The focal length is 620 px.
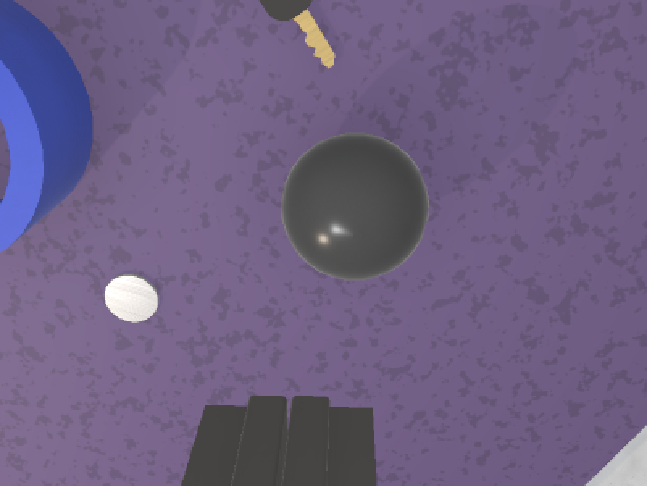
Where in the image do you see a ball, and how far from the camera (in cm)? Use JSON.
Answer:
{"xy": [355, 207], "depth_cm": 21.0}

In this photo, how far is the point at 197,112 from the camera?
253 millimetres

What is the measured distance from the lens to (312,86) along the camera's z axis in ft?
0.815

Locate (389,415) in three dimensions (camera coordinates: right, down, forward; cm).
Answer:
(3.4, 8.9, 31.4)

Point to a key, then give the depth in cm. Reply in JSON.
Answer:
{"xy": [292, 5], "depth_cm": 23.3}

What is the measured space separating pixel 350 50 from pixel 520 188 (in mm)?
93

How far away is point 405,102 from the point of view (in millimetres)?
250

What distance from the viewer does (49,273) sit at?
284 mm

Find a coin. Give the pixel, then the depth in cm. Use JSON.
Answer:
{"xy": [131, 297], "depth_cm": 28.6}

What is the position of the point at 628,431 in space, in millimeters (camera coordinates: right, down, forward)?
(160, 99, 316)

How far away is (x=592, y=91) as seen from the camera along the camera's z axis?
0.247 meters

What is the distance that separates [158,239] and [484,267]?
0.148 metres

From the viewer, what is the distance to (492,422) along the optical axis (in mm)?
315

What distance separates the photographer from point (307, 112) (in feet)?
0.828

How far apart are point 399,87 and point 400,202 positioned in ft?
0.193

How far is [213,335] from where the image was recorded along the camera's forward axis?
0.296m
